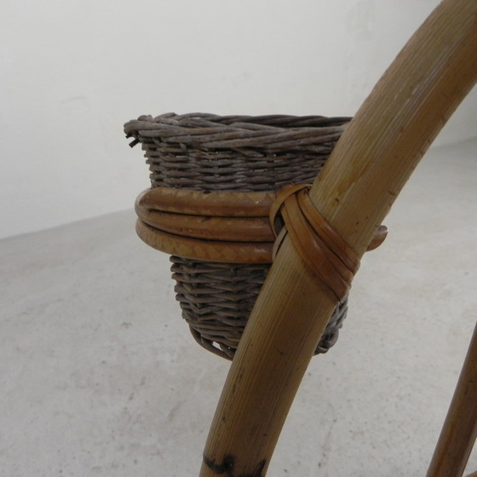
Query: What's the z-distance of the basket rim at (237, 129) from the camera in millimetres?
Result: 459 millimetres
